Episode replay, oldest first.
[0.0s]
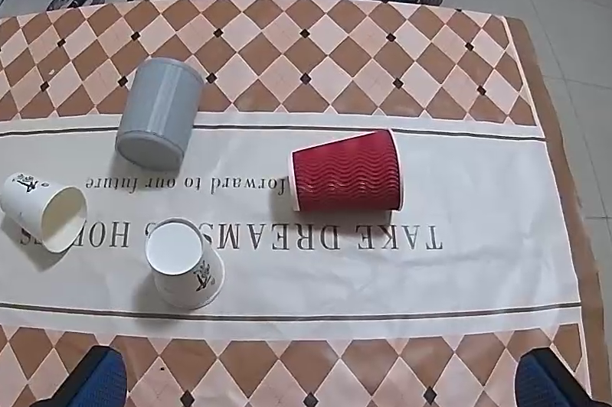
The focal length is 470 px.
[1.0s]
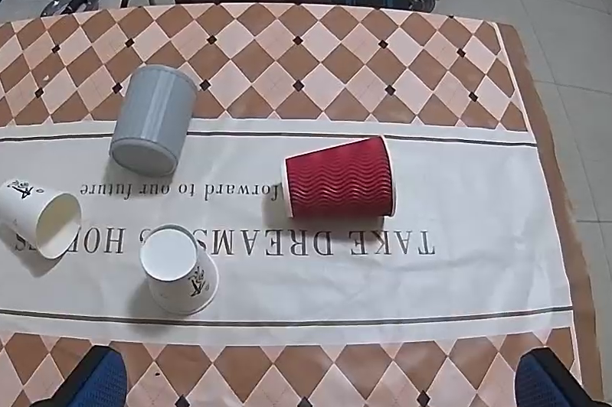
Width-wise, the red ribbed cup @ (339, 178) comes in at 8 centimeters.
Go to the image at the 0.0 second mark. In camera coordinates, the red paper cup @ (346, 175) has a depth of 46 centimeters.
